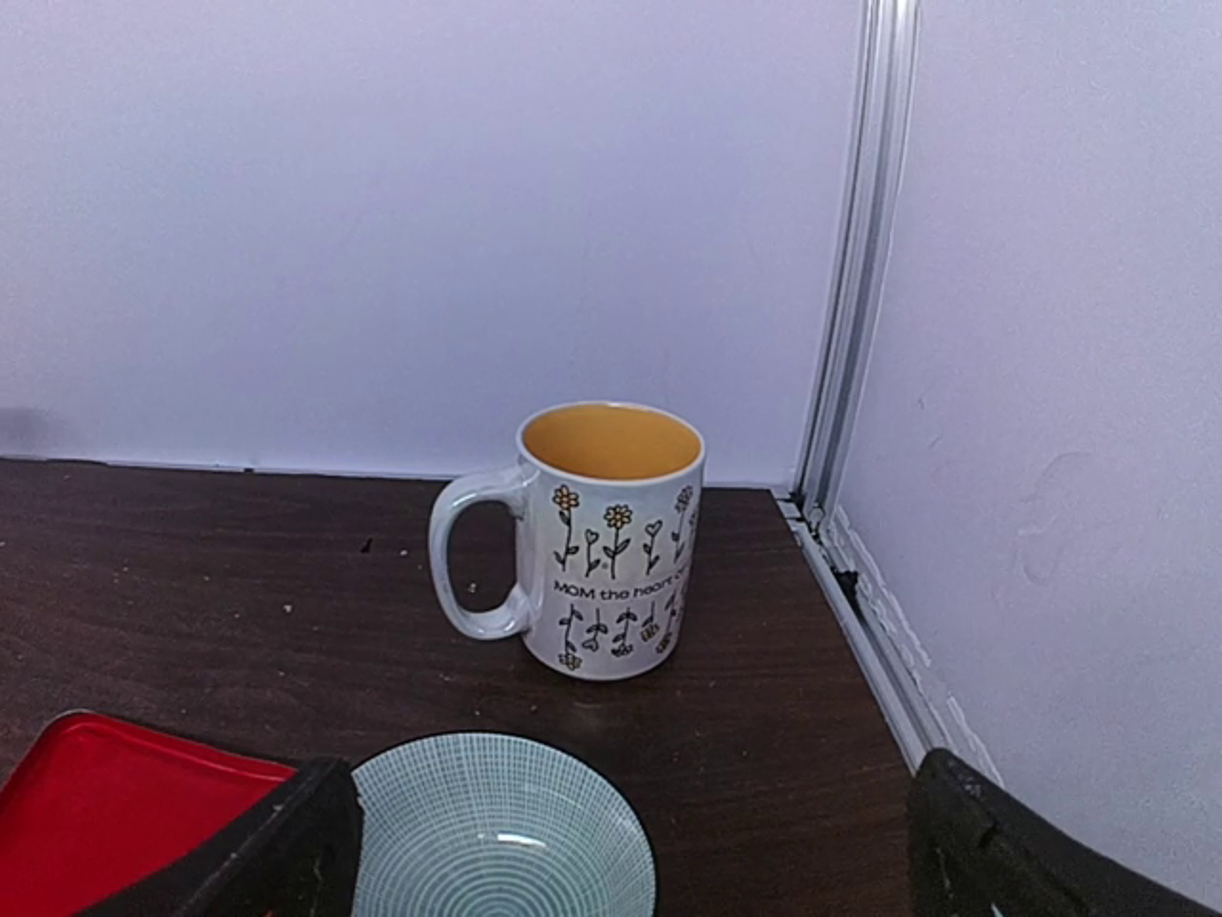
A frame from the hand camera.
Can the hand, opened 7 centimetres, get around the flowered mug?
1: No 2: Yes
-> 1
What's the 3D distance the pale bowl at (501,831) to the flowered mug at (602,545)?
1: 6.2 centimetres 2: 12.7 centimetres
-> 2
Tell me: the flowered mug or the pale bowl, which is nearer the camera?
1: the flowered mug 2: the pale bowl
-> 2
